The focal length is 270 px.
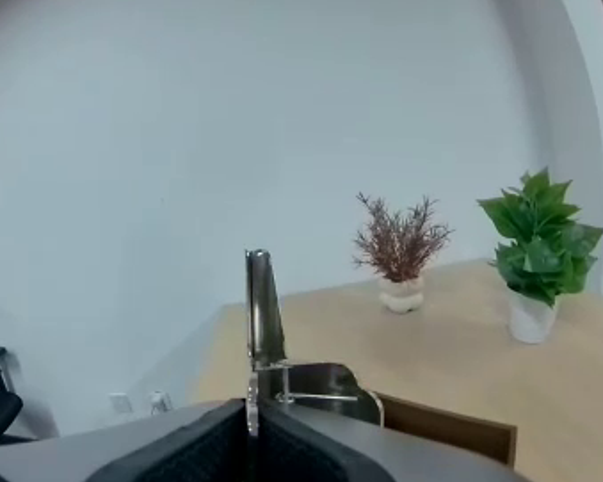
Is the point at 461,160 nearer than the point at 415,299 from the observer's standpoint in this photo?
No

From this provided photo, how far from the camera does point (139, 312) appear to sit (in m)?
0.810

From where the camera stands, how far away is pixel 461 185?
929mm

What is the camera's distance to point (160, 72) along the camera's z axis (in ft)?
2.405

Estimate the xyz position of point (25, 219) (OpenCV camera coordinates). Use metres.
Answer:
(-1.027, -0.111, 0.699)

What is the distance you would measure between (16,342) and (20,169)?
76.4 cm

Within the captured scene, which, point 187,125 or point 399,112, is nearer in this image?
point 187,125

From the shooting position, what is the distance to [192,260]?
32.28 inches

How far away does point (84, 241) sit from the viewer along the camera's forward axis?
751 millimetres

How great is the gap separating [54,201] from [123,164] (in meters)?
0.318

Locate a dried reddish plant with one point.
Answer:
(402,246)

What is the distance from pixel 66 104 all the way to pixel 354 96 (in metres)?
0.995

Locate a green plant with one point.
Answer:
(541,246)

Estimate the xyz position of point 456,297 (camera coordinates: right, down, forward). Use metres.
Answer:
(0.401, 0.138, 0.653)

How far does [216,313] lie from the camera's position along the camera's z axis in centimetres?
85.3

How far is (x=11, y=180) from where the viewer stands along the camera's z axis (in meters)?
0.671

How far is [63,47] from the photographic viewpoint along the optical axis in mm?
650

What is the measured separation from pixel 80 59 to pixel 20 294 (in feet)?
3.146

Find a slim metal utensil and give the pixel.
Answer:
[257,299]
